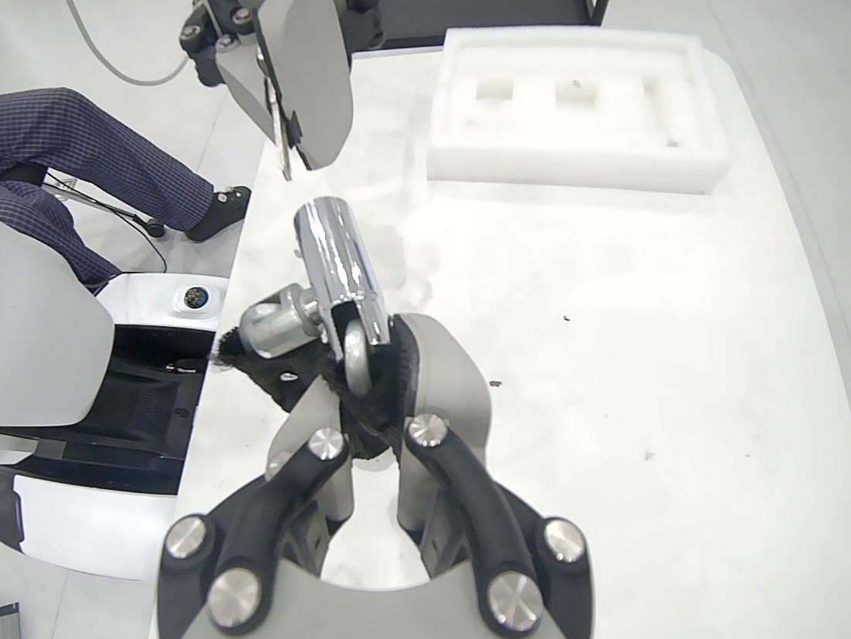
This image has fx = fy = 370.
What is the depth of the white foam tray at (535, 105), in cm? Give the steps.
Real size ≈ 30.2 cm
Edge pixels: (434, 99), (719, 114)
Size in the image = √((719 - 434)² + (114 - 99)²) = 285 px
Distance = focal length · real size / size in the image = 370 · 30.2 / 285 = 39.2 cm
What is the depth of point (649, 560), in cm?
27.0
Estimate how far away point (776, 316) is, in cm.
31.2
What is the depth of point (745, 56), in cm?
118.5
